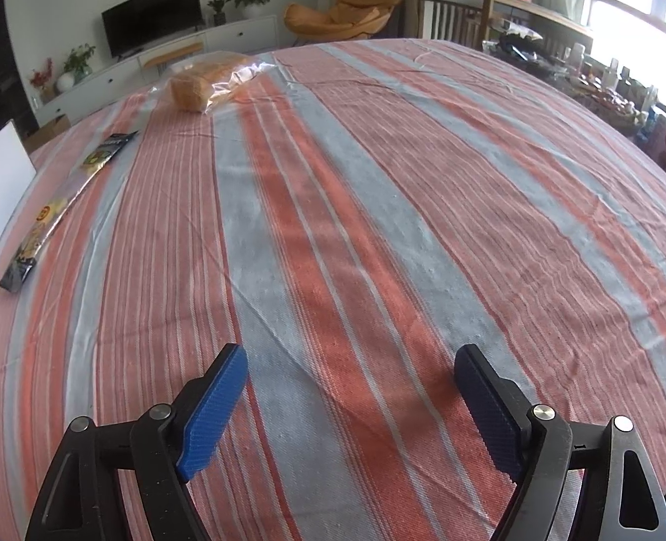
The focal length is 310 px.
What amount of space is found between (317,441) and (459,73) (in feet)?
1.65

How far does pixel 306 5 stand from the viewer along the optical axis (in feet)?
6.50

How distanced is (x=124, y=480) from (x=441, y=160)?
29.0 centimetres

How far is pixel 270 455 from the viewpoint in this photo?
108 mm

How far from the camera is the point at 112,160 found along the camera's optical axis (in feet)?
0.89

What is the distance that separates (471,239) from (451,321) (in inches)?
2.32

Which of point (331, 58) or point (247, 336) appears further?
point (331, 58)

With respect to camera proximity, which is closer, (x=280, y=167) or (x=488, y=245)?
(x=488, y=245)

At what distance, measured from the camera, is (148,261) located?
0.573 ft

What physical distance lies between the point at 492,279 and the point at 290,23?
2114 millimetres

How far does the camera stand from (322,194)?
202mm

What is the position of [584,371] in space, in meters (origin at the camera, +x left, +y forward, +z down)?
(-0.130, 0.115, 0.054)

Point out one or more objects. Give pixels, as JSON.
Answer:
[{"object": "packet", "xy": [58, 208]}]

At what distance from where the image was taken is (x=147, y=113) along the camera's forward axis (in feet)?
1.15

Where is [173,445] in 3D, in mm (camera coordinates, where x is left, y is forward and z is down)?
(42, 63, 46)

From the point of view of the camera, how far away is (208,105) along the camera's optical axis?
0.979 feet

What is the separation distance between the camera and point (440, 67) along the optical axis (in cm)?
39.5

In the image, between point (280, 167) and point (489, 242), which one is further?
point (280, 167)
